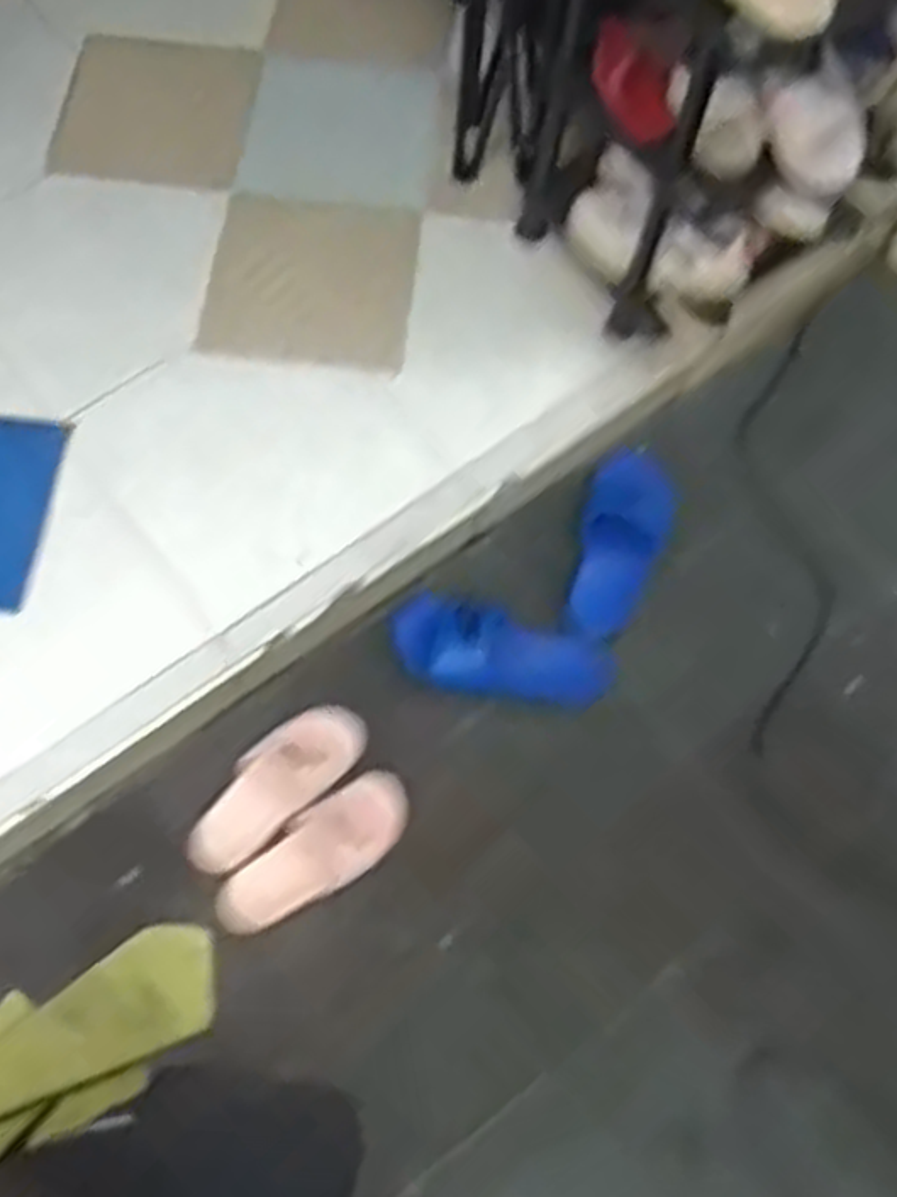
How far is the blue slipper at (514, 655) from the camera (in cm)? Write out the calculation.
Edge pixels: (391, 625), (610, 682)
Actual size across the view: about 30.8 cm
Apparent size = sqrt((610 - 391)^2 + (682 - 625)^2) = 226 px
Focal length: about 1200 px
Depth = focal length * actual size / apparent size = 1200 * 30.8 / 226 = 163.5 cm
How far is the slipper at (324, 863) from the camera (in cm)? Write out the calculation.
Edge pixels: (218, 920), (406, 795)
Actual size across the view: about 28.3 cm
Apparent size = sqrt((406 - 218)^2 + (920 - 795)^2) = 226 px
Depth = focal length * actual size / apparent size = 1200 * 28.3 / 226 = 150.3 cm
